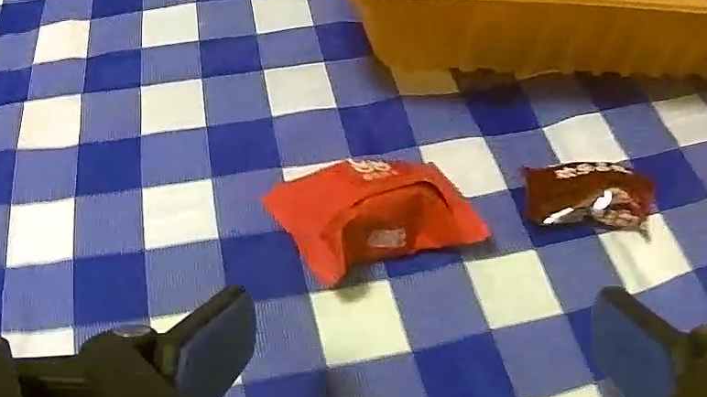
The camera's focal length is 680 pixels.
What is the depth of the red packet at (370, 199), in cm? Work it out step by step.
True span ≈ 3.5 cm
Opposite edges: (358, 160), (388, 257)
Span in the image = √((388 − 358)² + (257 − 160)²) = 102 px
Distance from the camera = focal length × true span ÷ span in the image = 680 × 3.5 ÷ 102 = 23.3 cm
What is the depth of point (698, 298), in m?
0.23
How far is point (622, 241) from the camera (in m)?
0.25
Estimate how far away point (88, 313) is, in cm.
20.9
